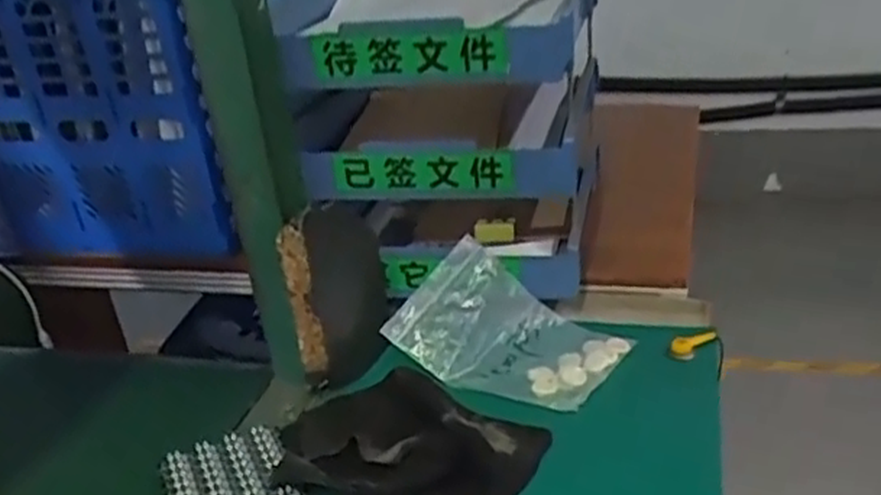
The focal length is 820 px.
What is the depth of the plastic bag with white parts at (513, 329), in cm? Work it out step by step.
Opposite edges: (420, 285), (591, 395)
Actual size ≈ 16.5 cm
Apparent size = √((591 - 420)² + (395 - 285)²) = 203 px
Distance = focal length · actual size / apparent size = 820 · 16.5 / 203 = 66.7 cm
